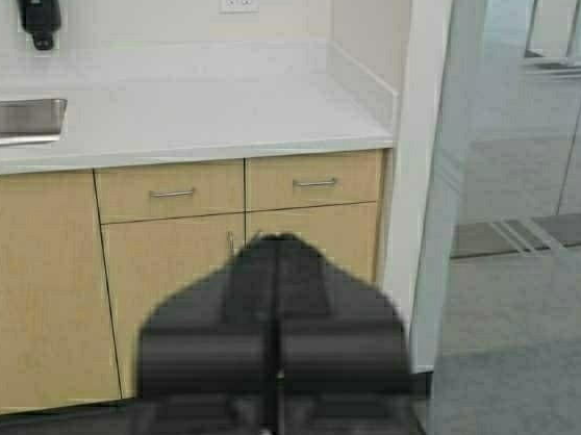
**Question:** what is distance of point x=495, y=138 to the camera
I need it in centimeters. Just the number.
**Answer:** 141.9

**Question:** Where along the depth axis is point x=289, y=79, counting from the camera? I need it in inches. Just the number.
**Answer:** 75.9

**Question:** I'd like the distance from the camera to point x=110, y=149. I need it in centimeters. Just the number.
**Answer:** 143.7

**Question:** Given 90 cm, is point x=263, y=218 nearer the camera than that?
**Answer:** no

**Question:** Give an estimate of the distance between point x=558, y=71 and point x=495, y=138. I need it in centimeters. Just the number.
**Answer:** 18.4

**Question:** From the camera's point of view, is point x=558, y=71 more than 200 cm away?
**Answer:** no

